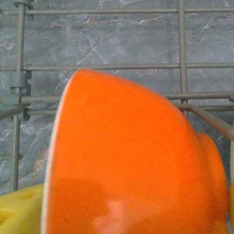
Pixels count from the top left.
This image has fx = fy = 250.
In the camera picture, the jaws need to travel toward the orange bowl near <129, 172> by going up.
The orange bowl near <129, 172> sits 6.9 cm from the camera.
